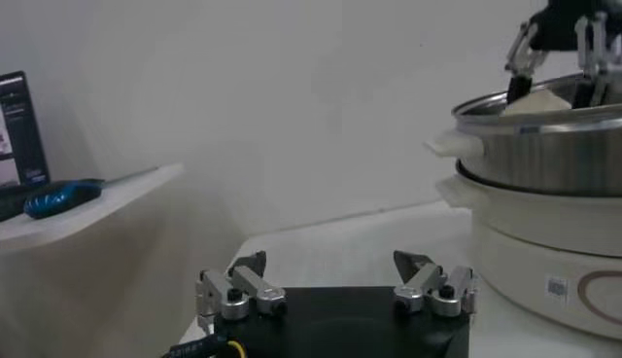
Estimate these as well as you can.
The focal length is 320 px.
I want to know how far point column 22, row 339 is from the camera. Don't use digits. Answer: thirty-six inches
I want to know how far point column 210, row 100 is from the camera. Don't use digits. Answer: twenty-seven inches
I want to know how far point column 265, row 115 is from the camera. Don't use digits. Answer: twenty-seven inches
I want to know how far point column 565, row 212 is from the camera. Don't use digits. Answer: eleven inches
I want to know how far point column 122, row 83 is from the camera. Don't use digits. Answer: twenty-seven inches
